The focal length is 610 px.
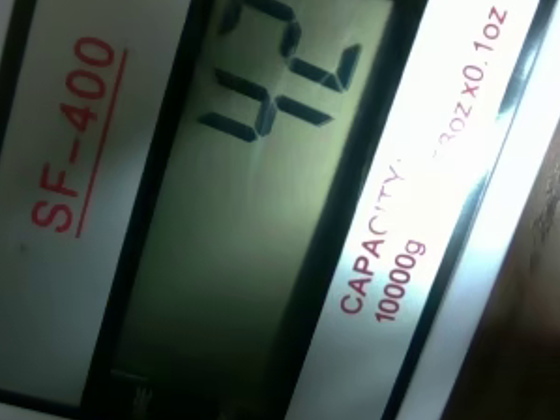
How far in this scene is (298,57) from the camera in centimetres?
7.1

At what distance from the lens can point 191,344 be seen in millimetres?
78

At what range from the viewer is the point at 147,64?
71 millimetres

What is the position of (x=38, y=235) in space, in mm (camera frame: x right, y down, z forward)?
(-28, 3, 76)

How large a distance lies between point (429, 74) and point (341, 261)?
0.03 meters

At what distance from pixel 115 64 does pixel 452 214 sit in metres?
0.04

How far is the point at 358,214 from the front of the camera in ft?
0.24

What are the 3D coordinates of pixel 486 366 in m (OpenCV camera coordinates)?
(0.032, 0.024, 0.090)

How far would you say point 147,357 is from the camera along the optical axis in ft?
0.26

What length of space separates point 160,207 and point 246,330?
0.02 m

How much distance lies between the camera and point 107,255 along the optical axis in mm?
76

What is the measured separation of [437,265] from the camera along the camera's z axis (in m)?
0.08

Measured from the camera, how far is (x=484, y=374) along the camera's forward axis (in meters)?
0.09

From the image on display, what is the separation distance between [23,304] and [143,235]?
17 millimetres

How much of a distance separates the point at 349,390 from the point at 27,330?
0.04 metres

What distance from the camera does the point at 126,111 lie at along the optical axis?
72mm

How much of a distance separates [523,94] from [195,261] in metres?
0.04

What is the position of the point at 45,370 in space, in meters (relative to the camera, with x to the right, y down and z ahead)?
(-0.029, 0.020, 0.079)
